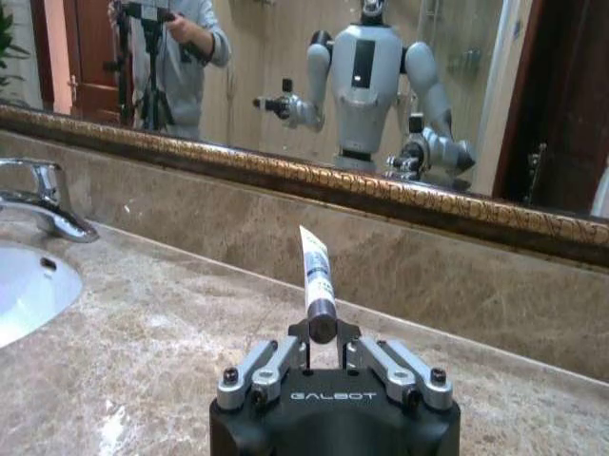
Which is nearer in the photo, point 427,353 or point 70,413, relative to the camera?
point 70,413

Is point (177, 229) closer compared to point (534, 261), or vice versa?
point (534, 261)

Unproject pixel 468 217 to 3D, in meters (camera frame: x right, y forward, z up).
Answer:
(0.244, 0.465, 0.020)

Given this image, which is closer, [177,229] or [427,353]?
[427,353]

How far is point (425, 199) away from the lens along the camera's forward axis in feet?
1.57

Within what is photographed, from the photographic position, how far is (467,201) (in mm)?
455

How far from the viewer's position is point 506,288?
1.560 feet

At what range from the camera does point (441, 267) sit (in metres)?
0.50

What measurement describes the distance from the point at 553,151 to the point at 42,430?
1.51 m

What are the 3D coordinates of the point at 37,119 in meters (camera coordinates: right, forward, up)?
(-0.606, 0.692, 0.196)

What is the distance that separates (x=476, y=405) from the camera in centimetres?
39.3

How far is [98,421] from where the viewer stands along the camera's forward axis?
31.7cm

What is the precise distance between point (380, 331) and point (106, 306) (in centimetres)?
43.2

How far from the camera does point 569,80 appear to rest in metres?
1.10

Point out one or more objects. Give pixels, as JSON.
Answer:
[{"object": "tube", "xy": [315, 275]}]

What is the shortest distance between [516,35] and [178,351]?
183.5cm

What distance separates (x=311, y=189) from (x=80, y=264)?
441mm

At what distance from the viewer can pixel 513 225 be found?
0.45 meters
